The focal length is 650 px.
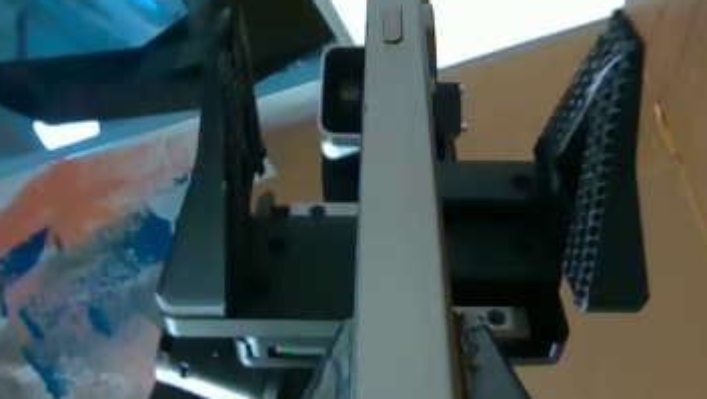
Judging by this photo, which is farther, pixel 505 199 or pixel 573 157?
pixel 505 199

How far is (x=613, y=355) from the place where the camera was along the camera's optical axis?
772 millimetres

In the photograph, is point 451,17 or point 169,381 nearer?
point 169,381

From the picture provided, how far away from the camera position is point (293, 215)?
220mm

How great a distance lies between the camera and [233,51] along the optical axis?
0.177 m

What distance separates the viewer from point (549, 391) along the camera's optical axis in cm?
78.5

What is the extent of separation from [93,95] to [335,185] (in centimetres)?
71.4

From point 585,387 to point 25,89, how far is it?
2.563 feet

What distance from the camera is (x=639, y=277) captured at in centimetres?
16.8

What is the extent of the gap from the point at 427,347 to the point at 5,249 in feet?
3.509

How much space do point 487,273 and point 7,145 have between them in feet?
3.154

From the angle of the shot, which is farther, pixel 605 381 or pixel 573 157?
pixel 605 381

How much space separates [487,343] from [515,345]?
0.117 metres

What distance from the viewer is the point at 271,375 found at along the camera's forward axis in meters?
0.259

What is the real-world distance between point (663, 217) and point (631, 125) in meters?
0.704

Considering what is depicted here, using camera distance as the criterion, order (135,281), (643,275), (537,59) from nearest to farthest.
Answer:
(643,275)
(537,59)
(135,281)

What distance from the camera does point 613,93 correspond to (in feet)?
0.496

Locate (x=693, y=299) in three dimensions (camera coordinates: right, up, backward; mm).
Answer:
(402, -118, -756)

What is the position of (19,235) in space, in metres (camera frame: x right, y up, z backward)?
(-0.495, -0.051, -0.999)

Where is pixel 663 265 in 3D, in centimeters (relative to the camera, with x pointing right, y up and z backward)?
(37.5, -8.0, -77.2)

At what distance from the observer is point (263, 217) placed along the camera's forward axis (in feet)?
0.717

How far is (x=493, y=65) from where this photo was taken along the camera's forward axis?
87.4 centimetres

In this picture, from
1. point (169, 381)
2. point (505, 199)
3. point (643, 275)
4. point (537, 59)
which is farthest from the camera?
point (537, 59)
